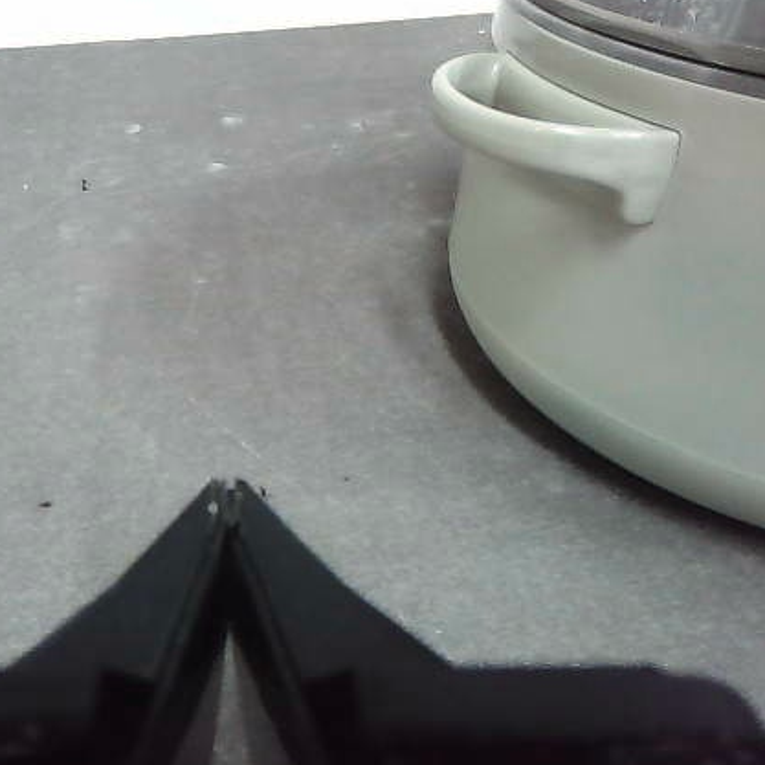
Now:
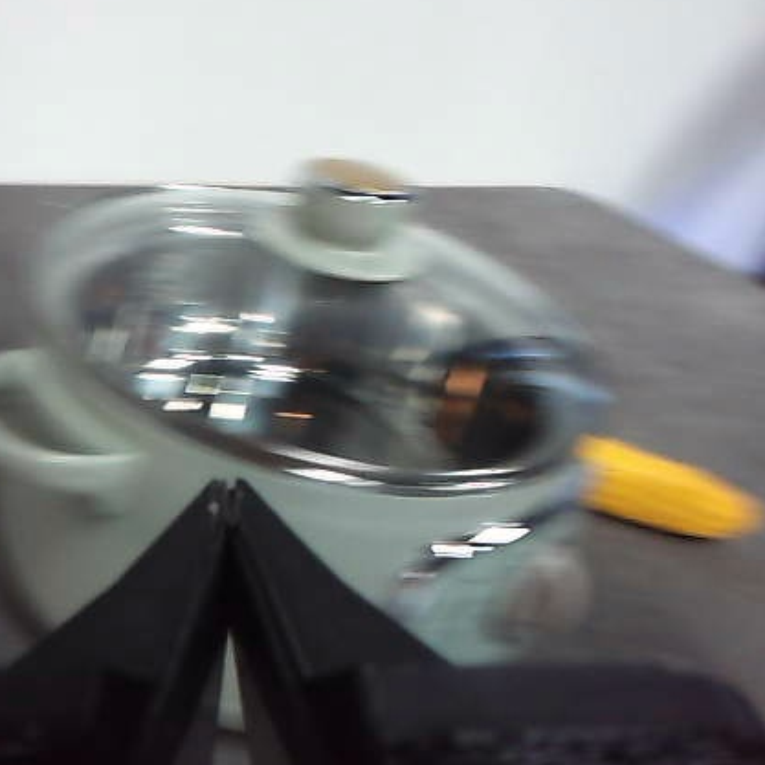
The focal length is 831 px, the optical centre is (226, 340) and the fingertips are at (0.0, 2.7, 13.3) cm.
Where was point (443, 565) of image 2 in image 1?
out of view
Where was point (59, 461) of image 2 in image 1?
[559, 132]
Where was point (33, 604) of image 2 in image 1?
[514, 368]
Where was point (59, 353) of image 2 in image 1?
[544, 29]
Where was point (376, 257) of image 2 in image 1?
out of view
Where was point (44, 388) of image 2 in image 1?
[522, 84]
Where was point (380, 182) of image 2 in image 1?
out of view
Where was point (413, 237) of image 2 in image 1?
out of view
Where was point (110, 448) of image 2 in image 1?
[626, 125]
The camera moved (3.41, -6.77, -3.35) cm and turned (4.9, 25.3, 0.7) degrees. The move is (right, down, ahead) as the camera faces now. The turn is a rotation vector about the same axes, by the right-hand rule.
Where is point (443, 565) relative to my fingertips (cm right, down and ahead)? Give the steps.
Match in image 1: out of view, so can't triangulate
Depth ≈ 26.2 cm
Right of the camera = (x − centre x) × depth ÷ focal length = (443 − 226) × 26.2 ÷ 831 = 6.8 cm
Down from the camera = (y − centre y) × depth ÷ focal length = (565 − 340) × 26.2 ÷ 831 = 7.1 cm
Offset = (right, down, depth) − fingertips = (6.8, 7.1, 26.2) − (0.0, 2.7, 13.3) = (6.8, 4.4, 12.9) cm
If I closed now, would that point be between the fingertips? no
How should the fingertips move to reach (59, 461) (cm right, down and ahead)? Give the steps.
Match in image 1: (559, 132)
Lens distortion: small
Corrected for the turn = (559, 132) rotated by (-4.9, -25.3, -0.7) degrees = (171, 217)
Disparity in y = 217 − 461 = -244 px
Pixels from centre = 217 − 340 = -123 px
Depth = (focal length × move down − pixels from centre × move ahead) ÷ disparity = (831 × (-6.77) − (-123) × (-3.35)) ÷ (-244) = (-5625.87 − 412.05) ÷ (-244) = -6037.92 ÷ (-244) = 24.7 cm
Right of the camera = (x − centre x) × depth ÷ focal length = (59 − 226) × 24.7 ÷ 831 = -5.0 cm
Down from the camera = (y − centre y) × depth ÷ focal length = (461 − 340) × 24.7 ÷ 831 = 3.6 cm
Offset = (right, down, depth) − fingertips = (-5.0, 3.6, 24.7) − (0.0, 2.7, 13.3) = (-5.0, 0.9, 11.4) cm
If I closed now, would that point be between the fingertips? no
